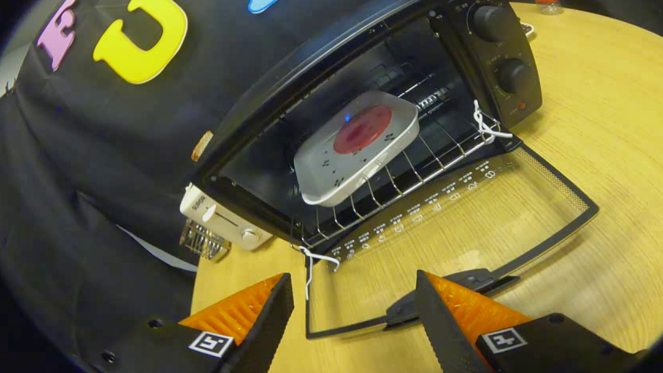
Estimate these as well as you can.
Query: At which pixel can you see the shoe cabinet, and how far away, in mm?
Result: I don't see the shoe cabinet anywhere in the frame.
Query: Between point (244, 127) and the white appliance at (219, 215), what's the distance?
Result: It's about 201 millimeters.
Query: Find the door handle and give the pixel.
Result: (474, 279)
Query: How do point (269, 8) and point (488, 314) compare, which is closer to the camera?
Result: That would be point (488, 314).
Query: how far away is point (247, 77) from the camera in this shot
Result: Its depth is about 549 millimeters.
